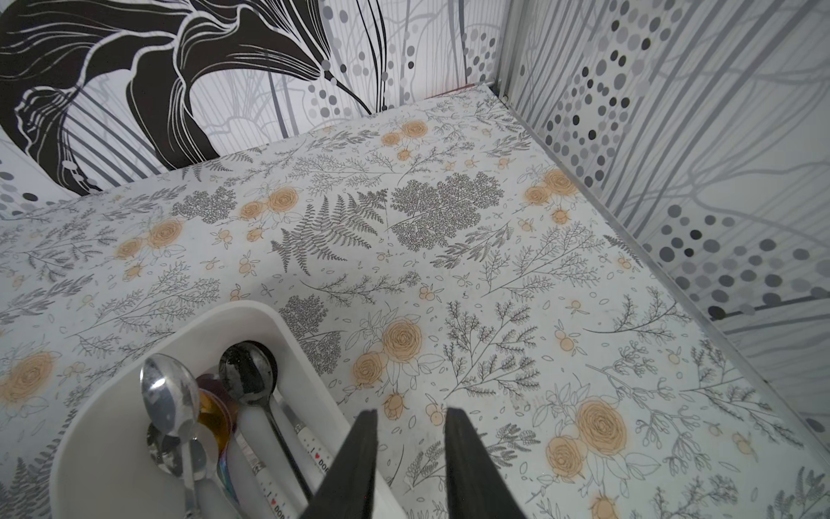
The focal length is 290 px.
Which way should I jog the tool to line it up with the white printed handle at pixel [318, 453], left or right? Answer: With the gripper as reference, the white printed handle at pixel [318, 453] sits to the left.
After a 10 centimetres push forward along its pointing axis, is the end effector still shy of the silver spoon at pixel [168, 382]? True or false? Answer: false
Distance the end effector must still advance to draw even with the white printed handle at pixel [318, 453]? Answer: Projected onto the approach axis, the distance from the fingertips to the white printed handle at pixel [318, 453] comes to 8.0 centimetres.
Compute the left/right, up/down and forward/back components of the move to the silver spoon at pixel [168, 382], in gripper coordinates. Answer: Using the gripper's own axes, the move from the fingertips to the silver spoon at pixel [168, 382] is 16.7 centimetres left, 7.1 centimetres down and 7.9 centimetres forward.
